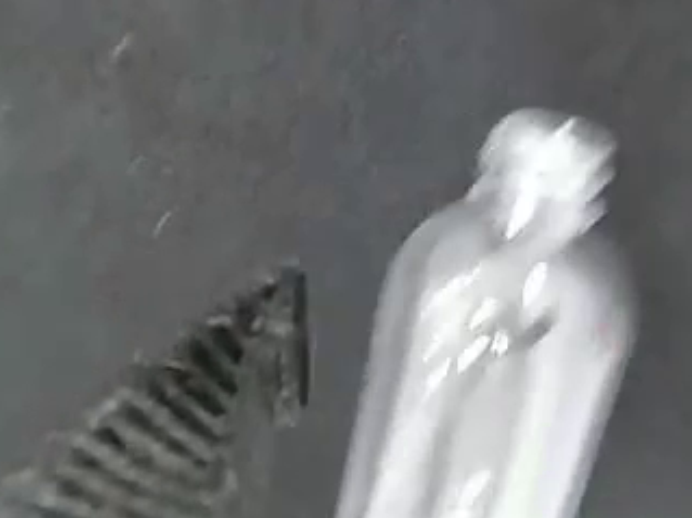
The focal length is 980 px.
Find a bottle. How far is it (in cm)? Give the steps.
Position in the image: (502, 341)
Edges: (366, 381), (596, 446)
Apparent span = √((596 - 366)² + (446 - 381)²) = 239 px
Actual span ≈ 5.0 cm
Distance = focal length · actual span / apparent span = 980 · 5.0 / 239 = 20.5 cm
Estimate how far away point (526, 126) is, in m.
0.178
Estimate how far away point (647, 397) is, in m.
0.202
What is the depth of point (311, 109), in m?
0.177
